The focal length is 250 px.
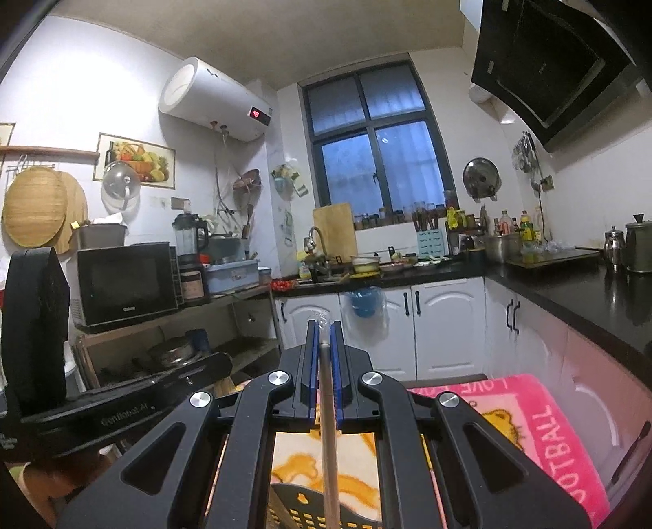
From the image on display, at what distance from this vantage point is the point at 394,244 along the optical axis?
1.81 metres

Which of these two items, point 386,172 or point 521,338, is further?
point 386,172

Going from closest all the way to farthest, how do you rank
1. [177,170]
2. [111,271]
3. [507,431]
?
1. [507,431]
2. [111,271]
3. [177,170]

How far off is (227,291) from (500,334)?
4.546 ft

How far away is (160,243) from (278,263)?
1096 millimetres

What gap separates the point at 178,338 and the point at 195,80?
1426mm

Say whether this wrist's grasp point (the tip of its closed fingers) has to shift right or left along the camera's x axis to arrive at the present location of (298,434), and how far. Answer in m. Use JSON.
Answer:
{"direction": "left", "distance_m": 0.054}

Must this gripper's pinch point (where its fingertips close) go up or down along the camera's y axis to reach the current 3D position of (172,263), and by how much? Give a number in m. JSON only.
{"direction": "up", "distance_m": 0.050}

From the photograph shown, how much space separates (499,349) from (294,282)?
4.028 feet

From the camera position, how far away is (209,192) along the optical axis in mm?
1601

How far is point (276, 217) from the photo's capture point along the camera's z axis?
1.90 meters

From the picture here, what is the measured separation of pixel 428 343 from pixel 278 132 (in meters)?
2.08

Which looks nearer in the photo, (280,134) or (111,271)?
(111,271)

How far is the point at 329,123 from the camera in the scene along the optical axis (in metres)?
2.08

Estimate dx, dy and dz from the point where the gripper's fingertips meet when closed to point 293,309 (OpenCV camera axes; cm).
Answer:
(-19.4, 22.8, 141.7)

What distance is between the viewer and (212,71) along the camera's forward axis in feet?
3.57

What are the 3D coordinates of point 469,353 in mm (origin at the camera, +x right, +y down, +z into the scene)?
(813, 482, 1168)

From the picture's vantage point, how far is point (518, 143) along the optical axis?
117.9cm

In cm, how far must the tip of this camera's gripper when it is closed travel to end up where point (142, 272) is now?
89.8

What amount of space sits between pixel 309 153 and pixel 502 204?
1.64 m

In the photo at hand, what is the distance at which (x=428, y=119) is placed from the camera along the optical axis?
1.70 meters

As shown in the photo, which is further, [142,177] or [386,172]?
[386,172]

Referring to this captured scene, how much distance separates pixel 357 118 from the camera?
197.8 centimetres

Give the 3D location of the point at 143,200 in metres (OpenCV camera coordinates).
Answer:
(-1.023, -0.377, 1.113)

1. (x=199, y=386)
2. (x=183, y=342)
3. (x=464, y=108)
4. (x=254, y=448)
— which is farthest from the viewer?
(x=464, y=108)

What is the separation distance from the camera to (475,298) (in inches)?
44.70

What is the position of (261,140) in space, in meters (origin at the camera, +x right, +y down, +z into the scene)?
(-0.520, -1.044, 1.835)
